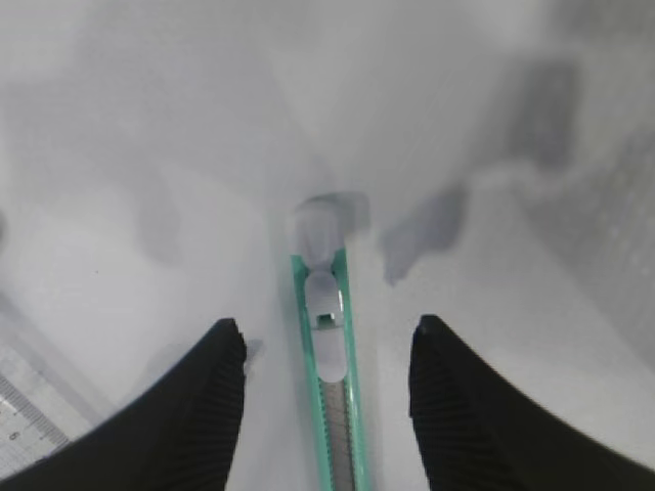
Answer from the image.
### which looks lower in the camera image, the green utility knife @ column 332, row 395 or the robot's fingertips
the green utility knife @ column 332, row 395

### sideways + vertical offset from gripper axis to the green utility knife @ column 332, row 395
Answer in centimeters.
right 0.2 and down 3.4

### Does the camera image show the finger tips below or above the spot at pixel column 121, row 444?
above

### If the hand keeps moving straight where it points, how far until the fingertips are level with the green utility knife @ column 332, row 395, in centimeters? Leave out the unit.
1.5

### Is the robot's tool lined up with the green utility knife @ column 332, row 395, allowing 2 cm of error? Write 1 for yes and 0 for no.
0

